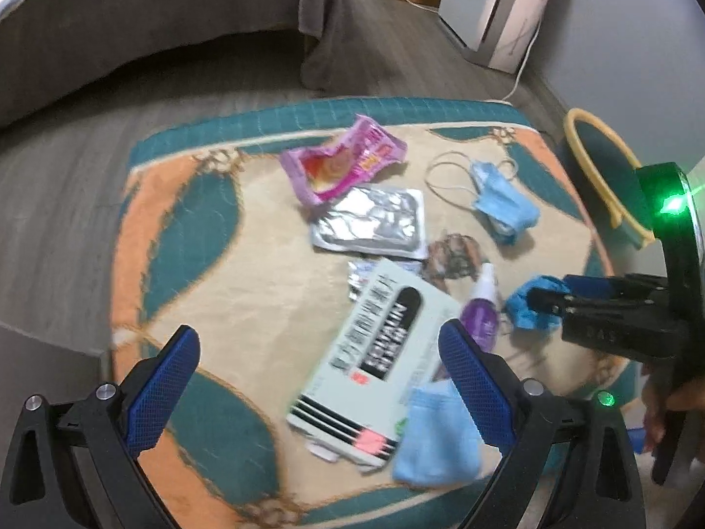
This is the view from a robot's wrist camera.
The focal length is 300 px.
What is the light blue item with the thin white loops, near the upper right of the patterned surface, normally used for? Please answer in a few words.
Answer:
Covering the nose and mouth.
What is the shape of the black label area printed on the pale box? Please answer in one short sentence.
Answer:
It is an elongated shape with rounded ends.
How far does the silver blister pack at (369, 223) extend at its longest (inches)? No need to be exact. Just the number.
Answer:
4
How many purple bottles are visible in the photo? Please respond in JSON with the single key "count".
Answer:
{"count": 1}
